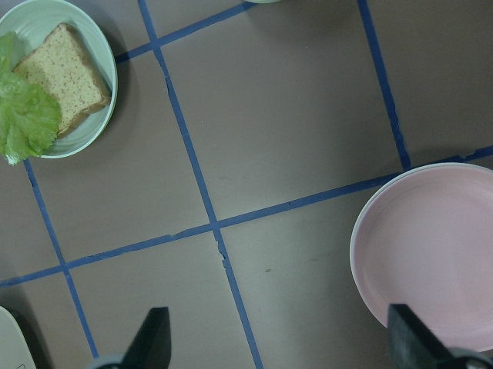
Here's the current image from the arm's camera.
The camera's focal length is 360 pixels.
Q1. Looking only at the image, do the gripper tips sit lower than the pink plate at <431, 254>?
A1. Yes.

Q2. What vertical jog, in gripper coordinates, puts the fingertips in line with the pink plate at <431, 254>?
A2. Move the gripper 4.9 cm down.

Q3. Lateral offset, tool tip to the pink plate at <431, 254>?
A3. Around 19.4 cm right.

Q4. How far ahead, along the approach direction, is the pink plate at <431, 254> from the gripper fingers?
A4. Estimated 24.3 cm.

